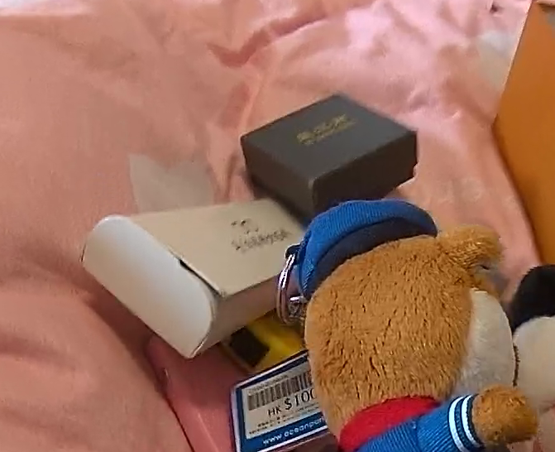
What is the depth value of pixel 528,55? A rough figure will do.
Answer: 375 mm
From the viewpoint of this shot, is pixel 475,48 under 240 mm away?
Answer: no
How far does the brown sailor-suit bear plush at 412,390 lie from the point of view of this shot? A rough figure will do.
Answer: 127 mm
How far away from the viewer does pixel 485,7 sit? A rough figure will do.
Answer: 499 mm
